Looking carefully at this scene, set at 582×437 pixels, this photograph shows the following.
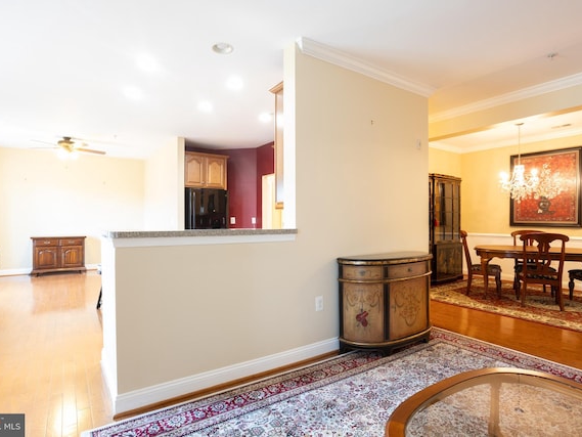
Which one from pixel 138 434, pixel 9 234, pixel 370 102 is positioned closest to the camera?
pixel 138 434

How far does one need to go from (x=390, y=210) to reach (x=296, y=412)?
2.13m

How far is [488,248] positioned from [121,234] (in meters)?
4.93

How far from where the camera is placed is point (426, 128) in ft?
12.2

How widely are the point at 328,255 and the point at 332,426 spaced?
4.41 ft

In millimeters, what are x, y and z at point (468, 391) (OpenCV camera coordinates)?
(851, 828, 1610)

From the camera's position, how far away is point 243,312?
2.42 meters

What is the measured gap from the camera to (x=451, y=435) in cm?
133

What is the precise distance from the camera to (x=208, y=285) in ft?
7.44

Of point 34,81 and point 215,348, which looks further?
point 34,81

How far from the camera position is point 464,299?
4800mm

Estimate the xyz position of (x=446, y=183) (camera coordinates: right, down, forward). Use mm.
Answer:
(2785, -624, 6021)

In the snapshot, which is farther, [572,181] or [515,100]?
[572,181]

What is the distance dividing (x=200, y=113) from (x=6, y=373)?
11.4ft

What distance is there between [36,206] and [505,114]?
341 inches

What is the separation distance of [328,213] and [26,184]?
7233 millimetres

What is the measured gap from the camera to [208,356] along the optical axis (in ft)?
7.41

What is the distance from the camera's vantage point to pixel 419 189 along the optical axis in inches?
146

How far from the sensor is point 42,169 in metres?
7.04

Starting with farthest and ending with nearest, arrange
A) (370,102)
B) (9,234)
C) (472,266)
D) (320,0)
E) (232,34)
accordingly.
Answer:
(9,234) → (472,266) → (370,102) → (232,34) → (320,0)

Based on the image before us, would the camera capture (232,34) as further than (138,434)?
Yes

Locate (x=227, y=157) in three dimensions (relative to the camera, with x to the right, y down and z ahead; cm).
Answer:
(-127, -123, 657)

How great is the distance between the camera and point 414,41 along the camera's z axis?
8.99ft
